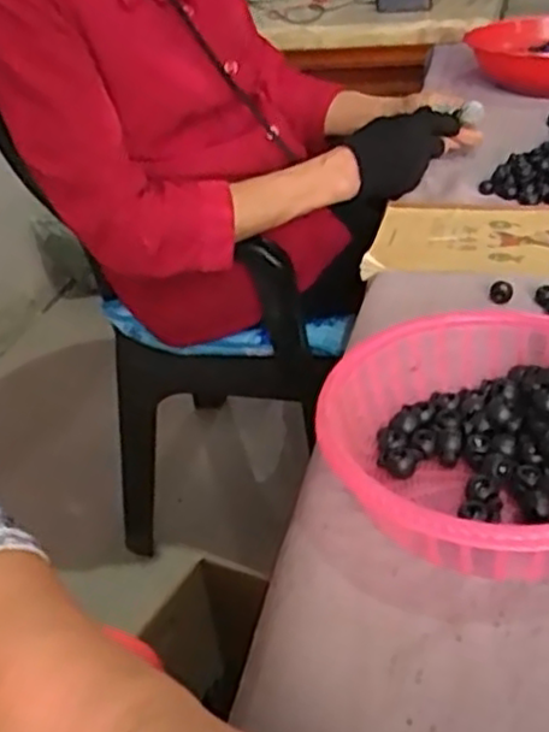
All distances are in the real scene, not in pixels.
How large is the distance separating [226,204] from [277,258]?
8.3 centimetres

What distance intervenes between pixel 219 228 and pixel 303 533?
0.417 metres

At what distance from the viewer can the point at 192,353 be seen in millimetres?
968

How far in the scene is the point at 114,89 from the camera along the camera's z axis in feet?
2.469

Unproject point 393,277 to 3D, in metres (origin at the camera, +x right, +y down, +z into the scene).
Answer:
(0.091, -0.068, 0.612)

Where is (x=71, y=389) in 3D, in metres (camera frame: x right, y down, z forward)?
(-0.403, 0.043, 1.646)

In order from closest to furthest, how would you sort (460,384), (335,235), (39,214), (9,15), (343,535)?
1. (343,535)
2. (460,384)
3. (9,15)
4. (335,235)
5. (39,214)

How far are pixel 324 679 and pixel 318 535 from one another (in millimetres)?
74

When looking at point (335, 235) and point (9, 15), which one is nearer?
point (9, 15)

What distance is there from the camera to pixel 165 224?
756 millimetres

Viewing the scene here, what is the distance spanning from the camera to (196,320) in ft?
3.119

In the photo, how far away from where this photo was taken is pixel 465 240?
66.8cm

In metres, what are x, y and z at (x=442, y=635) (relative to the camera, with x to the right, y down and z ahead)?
(0.070, 0.111, 0.340)

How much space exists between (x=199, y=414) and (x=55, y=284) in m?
0.617

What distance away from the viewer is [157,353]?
99.0 centimetres

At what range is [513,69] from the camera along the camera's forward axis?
3.234 ft

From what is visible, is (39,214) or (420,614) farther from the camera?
(39,214)

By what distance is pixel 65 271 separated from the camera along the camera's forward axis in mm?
1863

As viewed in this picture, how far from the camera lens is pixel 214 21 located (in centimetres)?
88.1

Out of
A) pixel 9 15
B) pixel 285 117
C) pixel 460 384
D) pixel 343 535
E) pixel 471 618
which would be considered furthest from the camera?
pixel 285 117

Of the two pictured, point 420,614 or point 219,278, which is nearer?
point 420,614

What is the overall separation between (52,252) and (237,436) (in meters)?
0.614

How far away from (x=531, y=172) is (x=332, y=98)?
0.339 meters
